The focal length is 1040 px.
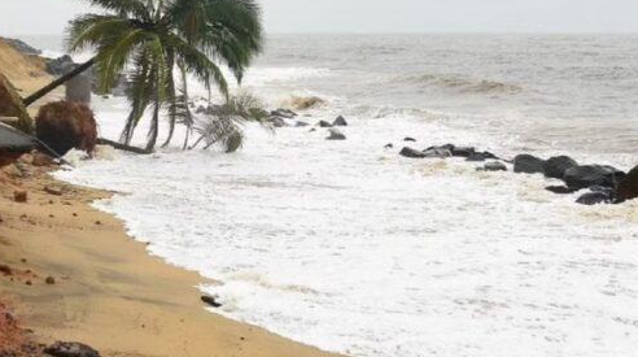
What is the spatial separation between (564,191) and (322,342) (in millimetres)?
10560

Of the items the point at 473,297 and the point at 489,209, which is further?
the point at 489,209

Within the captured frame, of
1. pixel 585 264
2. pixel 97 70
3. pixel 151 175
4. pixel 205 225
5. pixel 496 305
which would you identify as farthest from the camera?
pixel 97 70

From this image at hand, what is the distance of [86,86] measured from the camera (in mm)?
33167

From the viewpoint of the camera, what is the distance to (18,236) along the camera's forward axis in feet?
37.1

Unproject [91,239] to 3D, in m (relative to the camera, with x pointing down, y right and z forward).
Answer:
(0.70, -2.64, 12.07)

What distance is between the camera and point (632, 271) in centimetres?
1110

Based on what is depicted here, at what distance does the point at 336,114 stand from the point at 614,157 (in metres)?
14.6

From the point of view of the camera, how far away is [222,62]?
24919 millimetres

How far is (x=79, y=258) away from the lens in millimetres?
10798

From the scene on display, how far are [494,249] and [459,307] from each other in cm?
285

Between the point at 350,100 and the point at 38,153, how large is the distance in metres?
26.1

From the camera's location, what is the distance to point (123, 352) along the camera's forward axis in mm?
7748

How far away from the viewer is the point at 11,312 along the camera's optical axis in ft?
27.1

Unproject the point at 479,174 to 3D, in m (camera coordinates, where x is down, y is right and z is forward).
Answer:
(-0.08, 3.08, 20.19)

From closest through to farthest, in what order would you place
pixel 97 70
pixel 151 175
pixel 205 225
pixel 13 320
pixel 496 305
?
pixel 13 320, pixel 496 305, pixel 205 225, pixel 151 175, pixel 97 70

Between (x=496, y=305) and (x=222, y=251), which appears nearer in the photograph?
(x=496, y=305)

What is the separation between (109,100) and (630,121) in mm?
19686

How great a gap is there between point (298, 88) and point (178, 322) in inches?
1747

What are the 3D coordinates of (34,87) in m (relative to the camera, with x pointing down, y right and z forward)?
(-4.12, -12.91, 47.01)

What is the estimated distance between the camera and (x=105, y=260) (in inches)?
431

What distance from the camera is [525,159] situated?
843 inches

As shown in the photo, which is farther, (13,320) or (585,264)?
(585,264)
